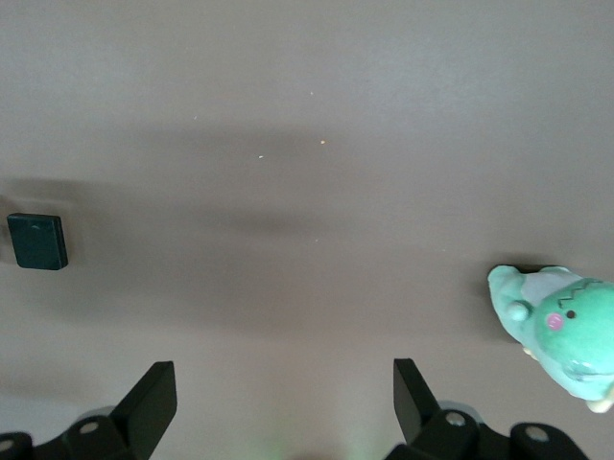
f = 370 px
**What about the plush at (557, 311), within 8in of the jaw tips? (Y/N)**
N

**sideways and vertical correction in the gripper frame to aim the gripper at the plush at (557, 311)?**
10.4in to the right; 1.8in down

